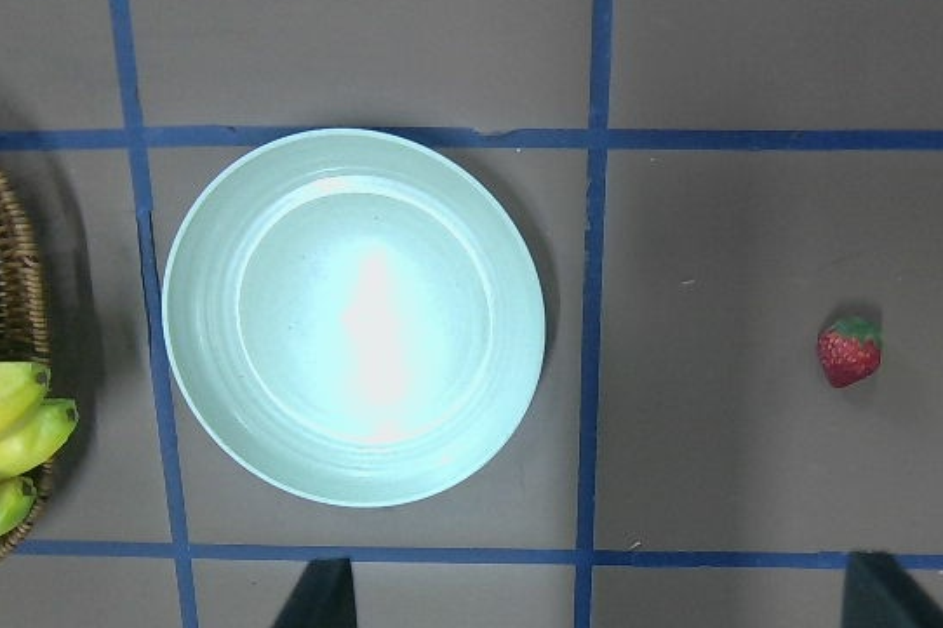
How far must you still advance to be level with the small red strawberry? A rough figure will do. 27 cm
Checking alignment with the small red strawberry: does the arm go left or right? right
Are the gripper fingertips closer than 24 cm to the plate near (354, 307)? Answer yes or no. no
